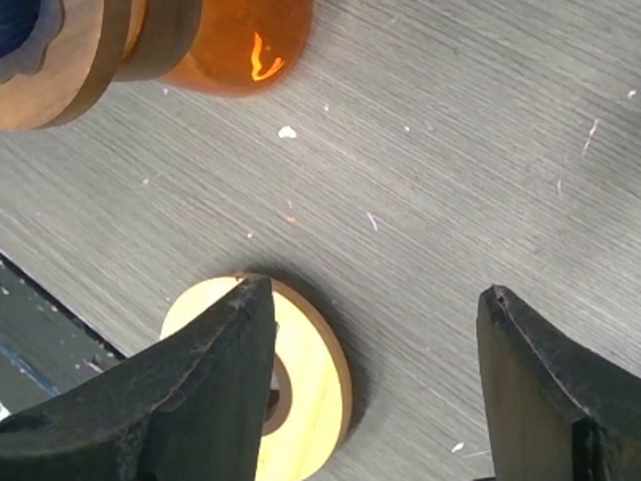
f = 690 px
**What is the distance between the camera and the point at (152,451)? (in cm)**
About 7.6 centimeters

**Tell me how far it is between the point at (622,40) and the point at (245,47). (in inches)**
About 6.4 inches

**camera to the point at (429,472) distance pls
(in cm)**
About 36.7 centimeters

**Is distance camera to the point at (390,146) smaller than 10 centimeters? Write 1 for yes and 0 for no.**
0

